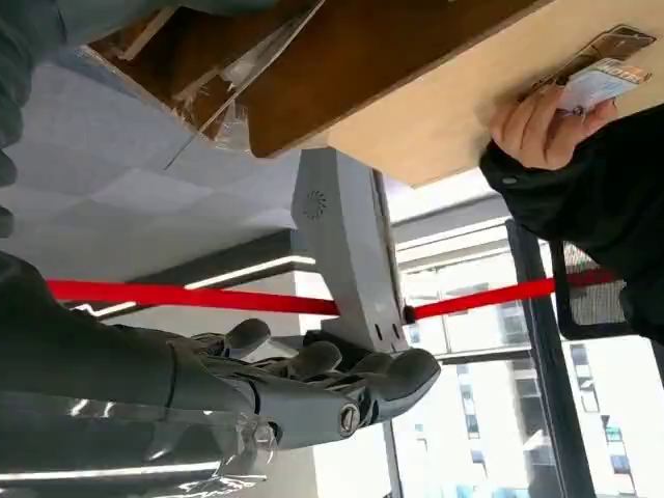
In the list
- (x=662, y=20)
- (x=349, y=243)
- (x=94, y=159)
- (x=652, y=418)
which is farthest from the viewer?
(x=652, y=418)

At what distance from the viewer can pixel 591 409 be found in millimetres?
3102

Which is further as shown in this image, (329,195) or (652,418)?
(652,418)

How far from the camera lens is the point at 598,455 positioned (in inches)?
120.20

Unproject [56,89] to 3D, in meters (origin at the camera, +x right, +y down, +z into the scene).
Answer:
(-0.948, -0.549, 1.502)

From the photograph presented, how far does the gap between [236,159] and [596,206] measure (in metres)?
1.835

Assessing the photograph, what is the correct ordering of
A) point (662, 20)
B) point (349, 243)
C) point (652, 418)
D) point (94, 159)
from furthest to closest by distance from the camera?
point (652, 418), point (94, 159), point (349, 243), point (662, 20)

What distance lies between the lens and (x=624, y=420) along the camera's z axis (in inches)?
117.66

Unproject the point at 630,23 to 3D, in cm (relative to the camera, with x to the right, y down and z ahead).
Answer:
(23.6, -17.9, 36.2)

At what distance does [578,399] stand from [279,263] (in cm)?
235.9

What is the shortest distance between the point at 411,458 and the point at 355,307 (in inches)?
123.02

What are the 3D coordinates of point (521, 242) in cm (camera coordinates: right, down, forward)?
(143.2, -5.0, 344.5)

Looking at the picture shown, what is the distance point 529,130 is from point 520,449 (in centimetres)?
361.6

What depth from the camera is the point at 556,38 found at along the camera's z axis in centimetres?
36.8

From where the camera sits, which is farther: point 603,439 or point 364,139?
point 603,439

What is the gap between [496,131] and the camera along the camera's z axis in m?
0.482

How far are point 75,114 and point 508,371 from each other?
3.334 meters

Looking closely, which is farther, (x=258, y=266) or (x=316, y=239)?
(x=258, y=266)

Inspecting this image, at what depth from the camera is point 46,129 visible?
172.5 cm

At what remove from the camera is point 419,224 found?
144.53 inches

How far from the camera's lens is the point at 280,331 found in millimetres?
3476

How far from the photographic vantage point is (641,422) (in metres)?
2.938

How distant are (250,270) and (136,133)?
197.2cm
